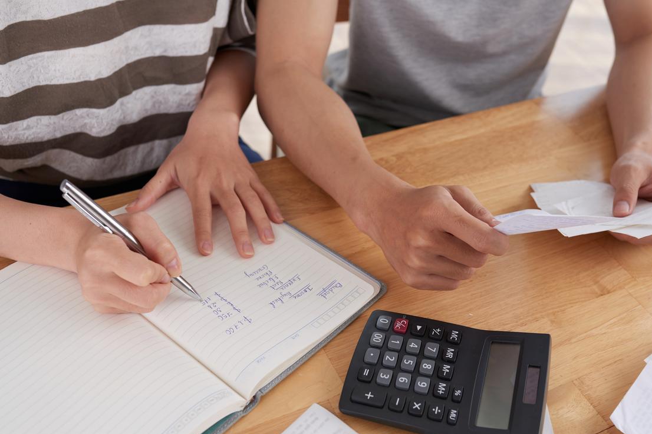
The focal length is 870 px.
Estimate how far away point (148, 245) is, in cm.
64.6
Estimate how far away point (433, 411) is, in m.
0.583
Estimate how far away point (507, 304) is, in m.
0.672
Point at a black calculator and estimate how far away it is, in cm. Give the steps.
Location: (449, 380)
Edge pixels: (351, 365), (546, 396)
Size in the image = √((546 - 351)² + (396 - 365)²) = 197 px
True size ≈ 13.5 cm
Distance from the camera = focal length · true size / size in the image = 870 · 13.5 / 197 = 59.6 cm
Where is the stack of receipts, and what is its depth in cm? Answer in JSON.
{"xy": [598, 212], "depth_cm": 74.0}
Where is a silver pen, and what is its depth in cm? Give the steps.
Location: (113, 228)
Edge pixels: (61, 184), (201, 300)
Size in the image = √((201 - 61)² + (300 - 184)²) = 182 px
True size ≈ 13.4 cm
Distance from the camera = focal length · true size / size in the image = 870 · 13.4 / 182 = 64.1 cm
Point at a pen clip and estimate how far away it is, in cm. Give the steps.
Location: (86, 212)
Edge pixels: (62, 194), (112, 234)
Size in the image = √((112 - 62)² + (234 - 194)²) = 64 px
True size ≈ 4.7 cm
Distance from the camera = focal length · true size / size in the image = 870 · 4.7 / 64 = 63.9 cm
